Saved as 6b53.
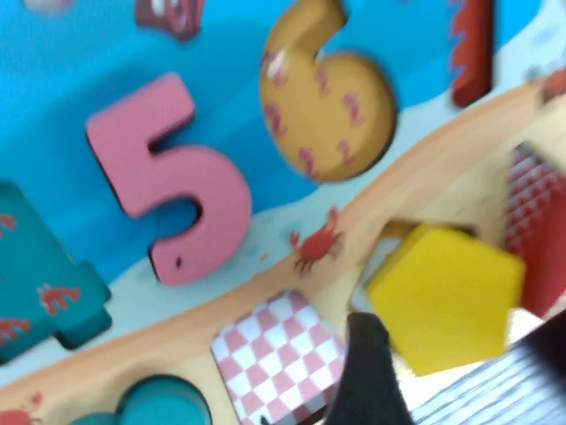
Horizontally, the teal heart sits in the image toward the left.
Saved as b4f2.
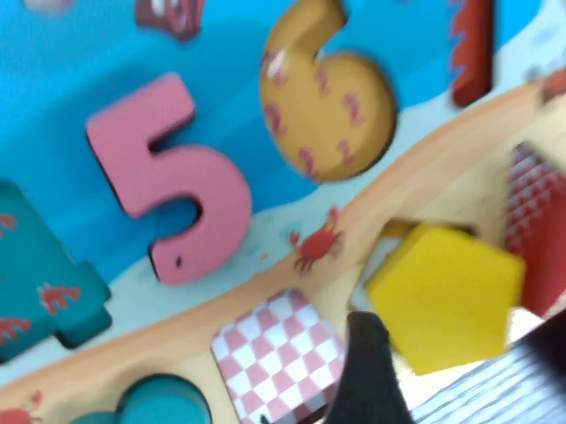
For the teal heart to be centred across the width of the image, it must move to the right.
